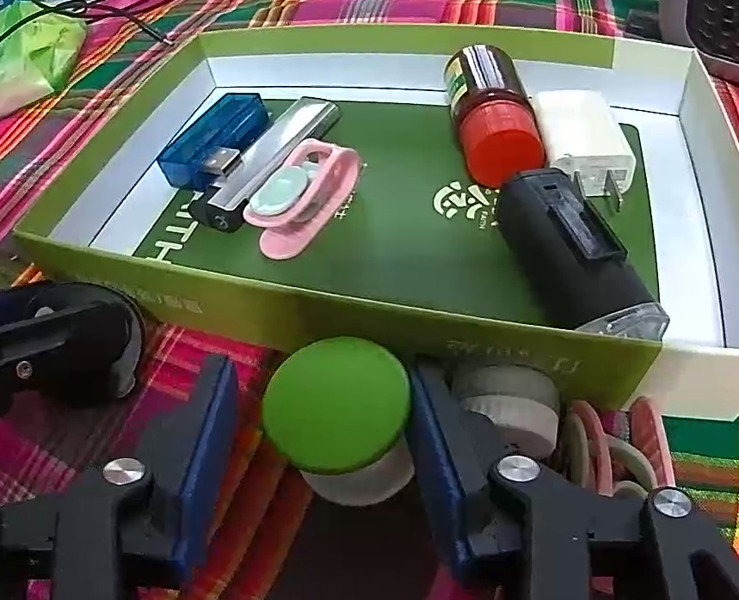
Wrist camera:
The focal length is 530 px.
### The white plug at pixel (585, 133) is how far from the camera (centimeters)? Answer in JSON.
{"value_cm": 17.0}

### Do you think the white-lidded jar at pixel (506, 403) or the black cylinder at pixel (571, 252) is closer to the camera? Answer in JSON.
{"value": "white-lidded jar"}

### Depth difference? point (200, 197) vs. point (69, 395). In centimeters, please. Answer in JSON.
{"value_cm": 3.7}

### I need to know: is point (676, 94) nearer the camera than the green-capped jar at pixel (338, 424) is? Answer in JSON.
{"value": false}

